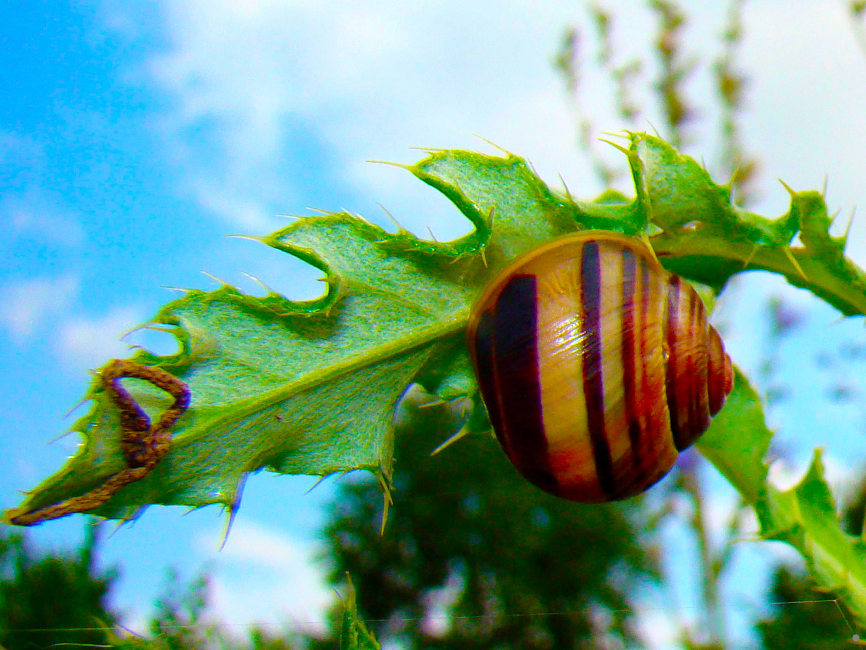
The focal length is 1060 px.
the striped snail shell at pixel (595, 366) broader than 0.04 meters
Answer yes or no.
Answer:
no
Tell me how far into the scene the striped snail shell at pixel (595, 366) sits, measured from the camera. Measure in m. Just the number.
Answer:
0.084
